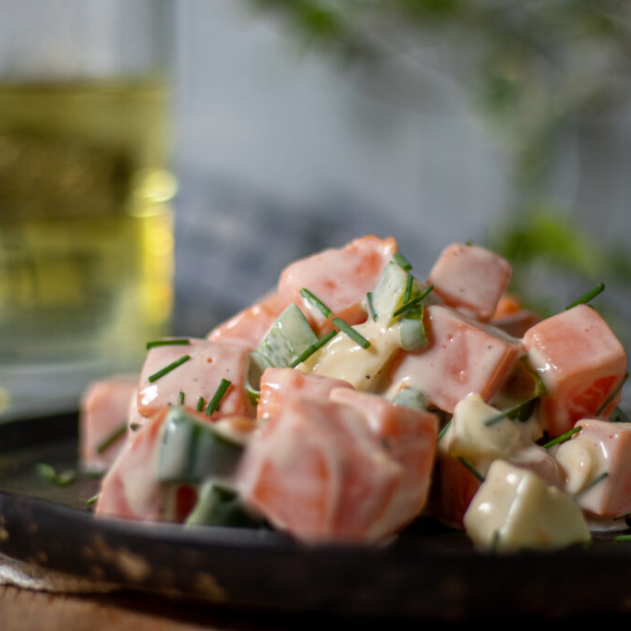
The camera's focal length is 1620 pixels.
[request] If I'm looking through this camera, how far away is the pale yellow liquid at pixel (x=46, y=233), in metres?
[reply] 0.391 m.
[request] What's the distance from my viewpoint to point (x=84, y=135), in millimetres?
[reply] It's roughly 389 mm from the lens.
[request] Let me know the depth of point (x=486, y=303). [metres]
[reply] Close to 0.241 m.
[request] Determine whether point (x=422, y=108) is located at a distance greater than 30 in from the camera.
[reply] no
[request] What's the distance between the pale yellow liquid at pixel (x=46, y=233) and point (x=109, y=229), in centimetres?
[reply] The distance is about 1.7 cm.
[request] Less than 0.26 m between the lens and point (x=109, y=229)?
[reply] no
